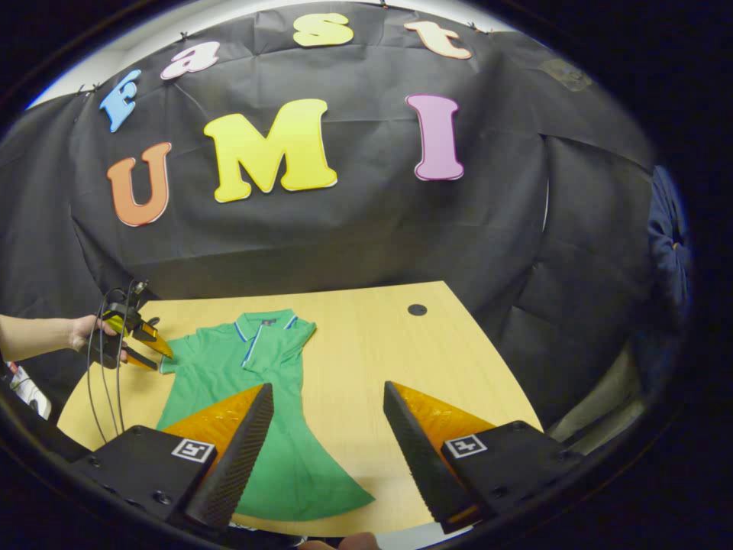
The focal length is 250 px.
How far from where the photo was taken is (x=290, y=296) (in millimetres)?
746

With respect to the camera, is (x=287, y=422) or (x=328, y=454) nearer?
(x=328, y=454)

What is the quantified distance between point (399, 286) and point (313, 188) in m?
0.428

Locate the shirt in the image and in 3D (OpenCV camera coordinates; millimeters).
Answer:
(226, 373), at (-287, 239, 419)

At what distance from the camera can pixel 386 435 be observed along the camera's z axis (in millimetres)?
319

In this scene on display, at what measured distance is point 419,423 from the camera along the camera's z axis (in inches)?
3.66

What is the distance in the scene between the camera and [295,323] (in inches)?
23.88

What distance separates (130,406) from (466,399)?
70.5 centimetres

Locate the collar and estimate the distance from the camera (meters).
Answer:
(264, 325), 0.597 meters

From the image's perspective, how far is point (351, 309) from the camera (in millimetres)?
670

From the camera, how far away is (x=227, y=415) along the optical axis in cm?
8.7

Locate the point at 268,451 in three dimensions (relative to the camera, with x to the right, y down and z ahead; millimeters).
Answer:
(-137, 322, 269)

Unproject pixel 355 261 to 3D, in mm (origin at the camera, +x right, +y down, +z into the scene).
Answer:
(-32, -45, 730)

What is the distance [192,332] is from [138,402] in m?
0.300

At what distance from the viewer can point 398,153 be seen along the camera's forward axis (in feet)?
1.945

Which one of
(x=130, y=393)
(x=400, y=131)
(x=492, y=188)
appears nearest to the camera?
(x=130, y=393)

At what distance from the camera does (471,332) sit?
55.7 centimetres

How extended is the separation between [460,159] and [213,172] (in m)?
0.712

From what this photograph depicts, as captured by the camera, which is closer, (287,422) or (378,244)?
(287,422)
